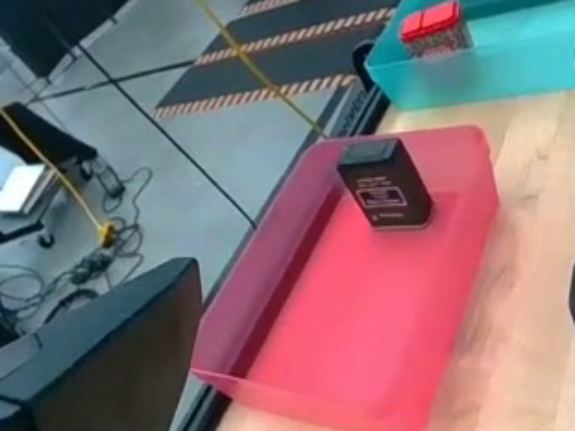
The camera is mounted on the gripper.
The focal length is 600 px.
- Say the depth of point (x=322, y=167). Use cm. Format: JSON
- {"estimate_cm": 59.3}
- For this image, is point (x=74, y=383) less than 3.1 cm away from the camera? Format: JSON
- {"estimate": false}
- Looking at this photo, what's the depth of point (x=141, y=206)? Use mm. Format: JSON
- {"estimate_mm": 2875}
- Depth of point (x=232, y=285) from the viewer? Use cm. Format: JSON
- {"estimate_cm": 51.0}
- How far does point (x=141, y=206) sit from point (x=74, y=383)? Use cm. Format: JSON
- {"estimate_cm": 288.2}
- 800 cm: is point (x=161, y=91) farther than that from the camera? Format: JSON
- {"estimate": false}
